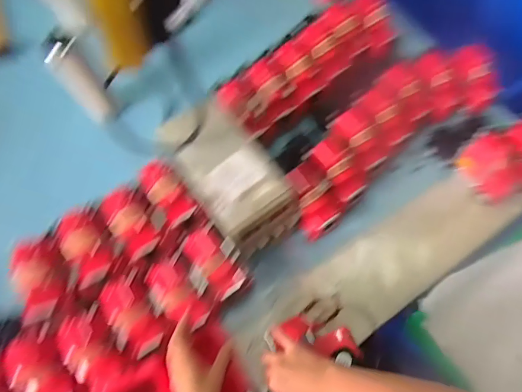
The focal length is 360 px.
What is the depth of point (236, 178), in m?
0.604
